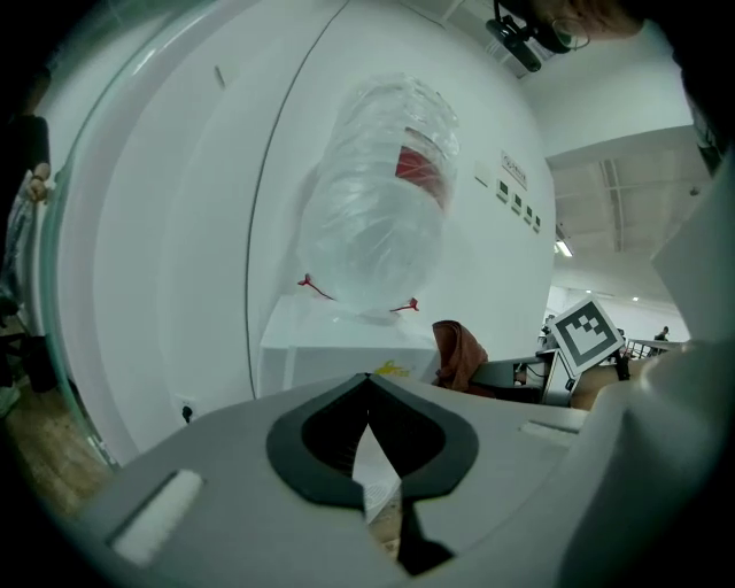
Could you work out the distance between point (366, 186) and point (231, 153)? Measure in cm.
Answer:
42.6 centimetres
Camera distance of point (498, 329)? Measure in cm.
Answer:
70.9 centimetres
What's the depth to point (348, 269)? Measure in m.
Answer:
0.230 metres
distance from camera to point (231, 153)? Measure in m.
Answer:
0.307 metres
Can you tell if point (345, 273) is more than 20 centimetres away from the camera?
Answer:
yes
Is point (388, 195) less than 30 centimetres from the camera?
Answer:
yes
